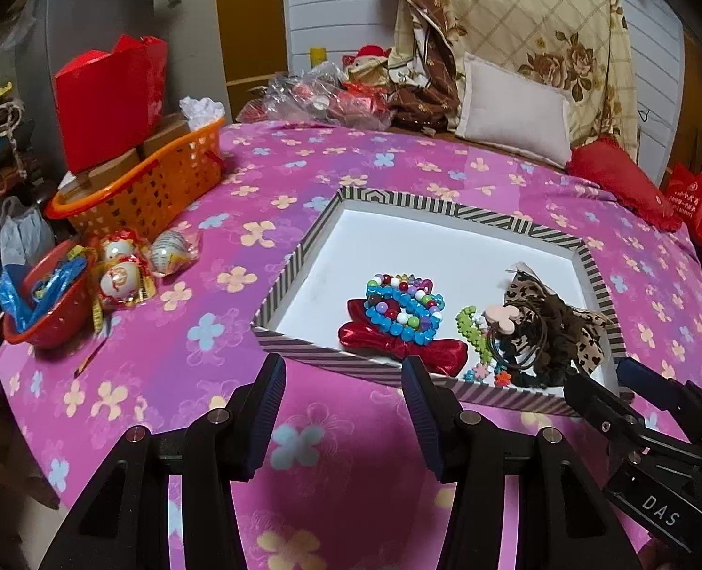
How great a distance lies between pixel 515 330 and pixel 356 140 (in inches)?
21.29

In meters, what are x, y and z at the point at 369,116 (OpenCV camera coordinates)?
(0.055, -0.480, 0.729)

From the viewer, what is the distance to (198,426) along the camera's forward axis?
6.8cm

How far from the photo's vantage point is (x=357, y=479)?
0.523ft

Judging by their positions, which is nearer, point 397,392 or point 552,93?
point 397,392

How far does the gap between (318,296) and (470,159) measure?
1.589 ft

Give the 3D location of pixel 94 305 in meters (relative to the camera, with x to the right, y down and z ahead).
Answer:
(-0.283, 0.020, 0.227)

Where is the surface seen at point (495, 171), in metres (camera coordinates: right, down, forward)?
(0.287, -0.226, 0.494)

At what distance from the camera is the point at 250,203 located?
40.3 cm

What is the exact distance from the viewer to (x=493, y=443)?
0.206 ft

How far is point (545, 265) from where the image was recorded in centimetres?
30.0

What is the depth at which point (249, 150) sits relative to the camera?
1.794ft

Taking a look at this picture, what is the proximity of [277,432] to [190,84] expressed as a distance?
62.96 inches

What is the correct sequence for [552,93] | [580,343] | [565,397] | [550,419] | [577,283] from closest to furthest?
[565,397] → [550,419] → [580,343] → [577,283] → [552,93]

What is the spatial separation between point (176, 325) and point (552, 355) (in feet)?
1.126

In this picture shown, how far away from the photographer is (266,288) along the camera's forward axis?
0.282 meters

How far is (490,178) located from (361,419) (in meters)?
0.479

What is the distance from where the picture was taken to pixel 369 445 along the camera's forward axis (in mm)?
176

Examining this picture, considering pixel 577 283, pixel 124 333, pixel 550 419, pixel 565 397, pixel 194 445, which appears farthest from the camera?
pixel 577 283

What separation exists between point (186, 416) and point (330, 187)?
1.207 ft

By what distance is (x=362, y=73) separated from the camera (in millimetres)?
807

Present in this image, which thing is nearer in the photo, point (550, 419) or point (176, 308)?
point (550, 419)

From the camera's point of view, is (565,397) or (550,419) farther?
(550,419)
